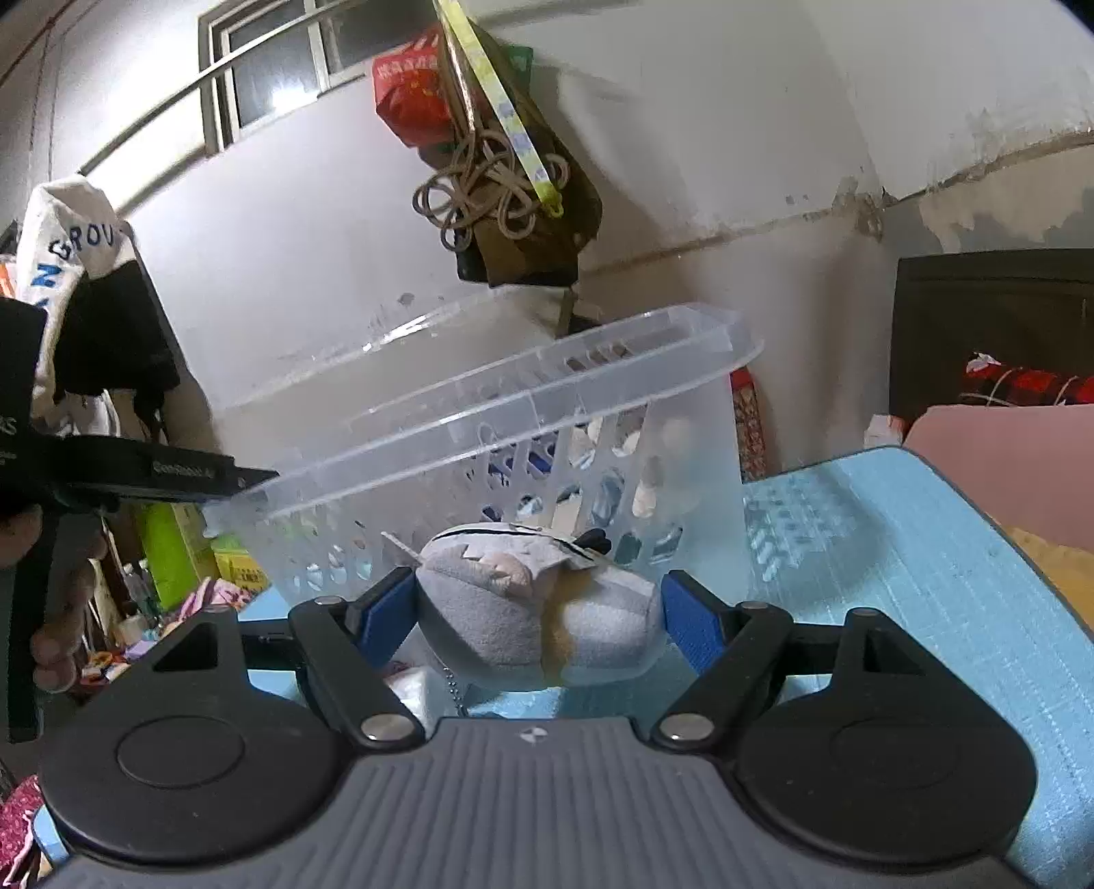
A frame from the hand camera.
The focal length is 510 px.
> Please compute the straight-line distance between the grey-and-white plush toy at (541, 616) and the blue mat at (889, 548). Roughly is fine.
The real-world distance between the grey-and-white plush toy and the blue mat is approximately 7 in.
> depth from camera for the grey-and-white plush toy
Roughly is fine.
The estimated depth of the grey-and-white plush toy from the camera is 5 in.
